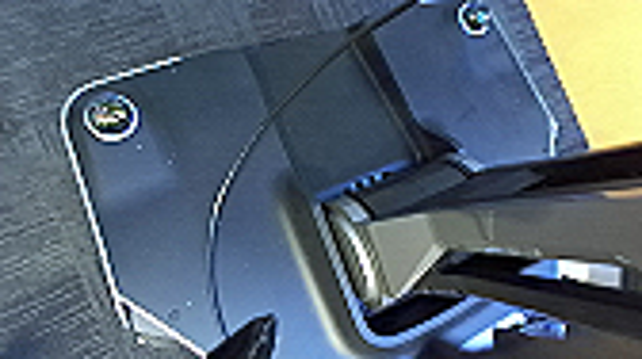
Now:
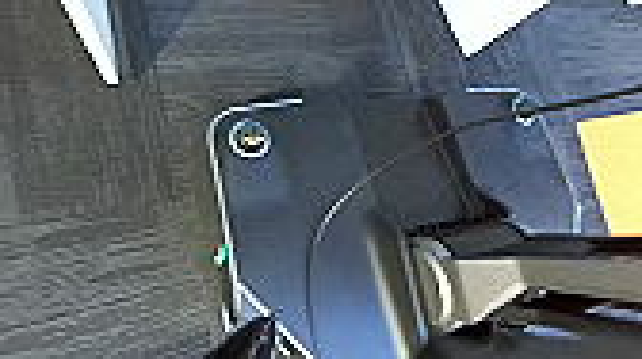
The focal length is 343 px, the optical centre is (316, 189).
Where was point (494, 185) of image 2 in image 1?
[444, 116]
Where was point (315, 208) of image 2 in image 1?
[209, 186]
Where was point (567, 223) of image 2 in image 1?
[541, 147]
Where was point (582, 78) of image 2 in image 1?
out of view
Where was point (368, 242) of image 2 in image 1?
[282, 215]
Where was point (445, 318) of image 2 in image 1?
[373, 295]
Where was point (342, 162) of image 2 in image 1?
[238, 124]
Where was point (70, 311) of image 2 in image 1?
out of view
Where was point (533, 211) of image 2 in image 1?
[495, 141]
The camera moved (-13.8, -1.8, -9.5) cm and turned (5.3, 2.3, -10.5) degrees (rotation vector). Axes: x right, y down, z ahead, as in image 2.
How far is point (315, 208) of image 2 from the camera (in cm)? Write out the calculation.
Same point in image 1: (209, 186)
Lens distortion: small
With the camera's turn undone = (209, 186) rotated by (-5.3, -2.3, 10.5) degrees = (193, 197)
Shift in x = 193 - 315 = -122 px
Pixels from centre = 193 - 316 = -123 px
Depth = (focal length · move right - pixels from centre · move ahead) / shift = (343 · (-13.8) - (-123) · (-9.5)) / (-122) = (-4733.4 - 1168.5) / (-122) = -5901.9 / (-122) = 48.4 cm
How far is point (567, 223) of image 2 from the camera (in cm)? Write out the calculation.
Same point in image 1: (541, 147)
Lens distortion: small
With the camera's turn undone = (541, 147) rotated by (-5.3, -2.3, 10.5) degrees = (522, 219)
Shift in x = 522 - 567 = -45 px
Pixels from centre = 522 - 316 = 206 px
Depth = (focal length · move right - pixels from centre · move ahead) / shift = (343 · (-13.8) - 206 · (-9.5)) / (-45) = (-4733.4 - (-1957)) / (-45) = -2776.4 / (-45) = 61.7 cm
